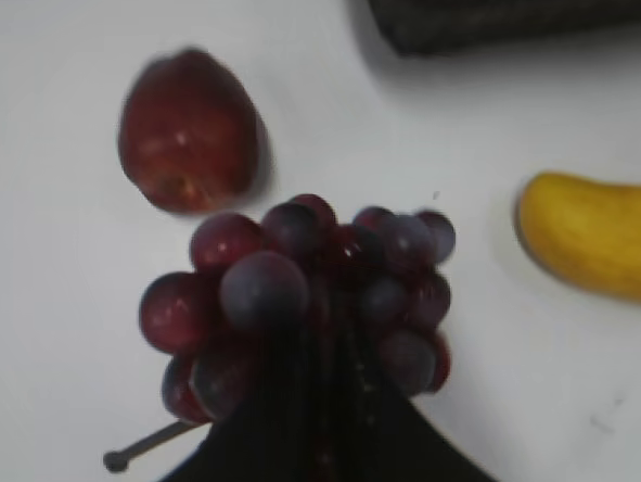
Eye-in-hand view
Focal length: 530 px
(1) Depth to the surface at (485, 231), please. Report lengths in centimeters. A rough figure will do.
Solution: ~34 cm
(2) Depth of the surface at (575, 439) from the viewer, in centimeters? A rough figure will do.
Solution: ~10 cm
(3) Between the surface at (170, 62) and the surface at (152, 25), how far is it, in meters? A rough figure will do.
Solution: ~0.07 m
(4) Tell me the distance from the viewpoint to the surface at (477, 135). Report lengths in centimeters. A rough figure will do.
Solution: ~34 cm
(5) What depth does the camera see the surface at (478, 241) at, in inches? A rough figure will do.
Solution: ~13 in
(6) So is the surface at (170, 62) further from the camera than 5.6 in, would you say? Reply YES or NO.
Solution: YES
